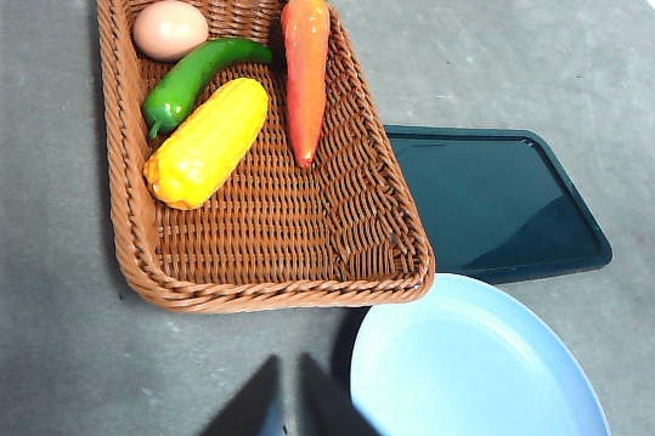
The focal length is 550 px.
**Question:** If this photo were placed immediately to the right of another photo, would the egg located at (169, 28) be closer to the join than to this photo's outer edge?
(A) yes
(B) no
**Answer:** (A) yes

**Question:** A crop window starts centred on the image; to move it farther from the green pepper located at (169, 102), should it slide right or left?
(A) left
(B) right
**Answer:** (B) right

